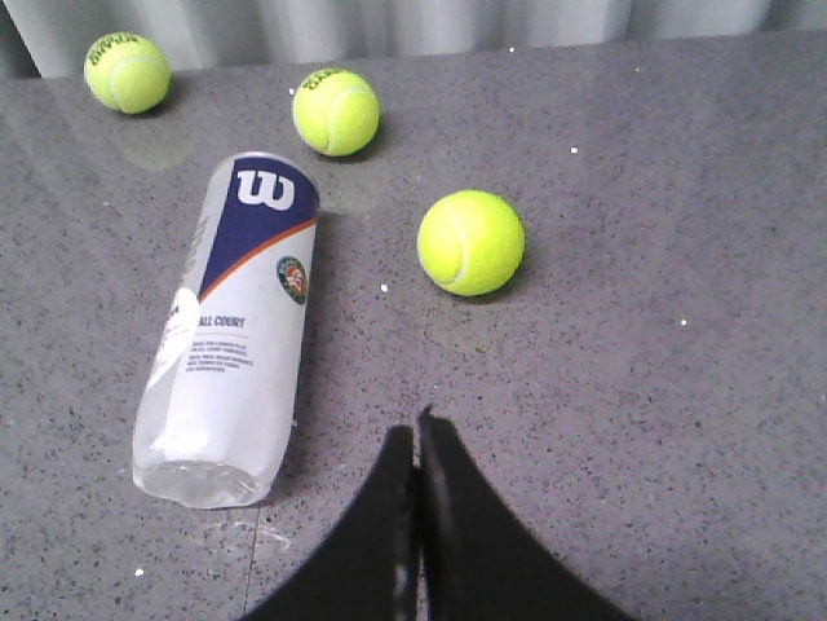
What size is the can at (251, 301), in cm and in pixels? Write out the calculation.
True span ≈ 21.2 cm
Edges: (188, 505), (294, 165)
Apparent span = √((294 - 188)² + (505 - 165)²) = 356 px
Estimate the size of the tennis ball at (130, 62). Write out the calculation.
True span ≈ 6.4 cm
Edges: (114, 109), (139, 37)
Apparent span = √((139 - 114)² + (109 - 37)²) = 76 px
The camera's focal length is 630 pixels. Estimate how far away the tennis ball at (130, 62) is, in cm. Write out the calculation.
Distance from the camera = focal length × true span / apparent span = 630 × 6.4 / 76 = 53.1 cm
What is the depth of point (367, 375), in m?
0.38
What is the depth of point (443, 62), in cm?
61.2
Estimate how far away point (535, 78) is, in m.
0.59
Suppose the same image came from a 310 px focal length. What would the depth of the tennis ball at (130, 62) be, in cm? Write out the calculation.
Distance from the camera = focal length × true span / apparent span = 310 × 6.4 / 76 = 26.1 cm
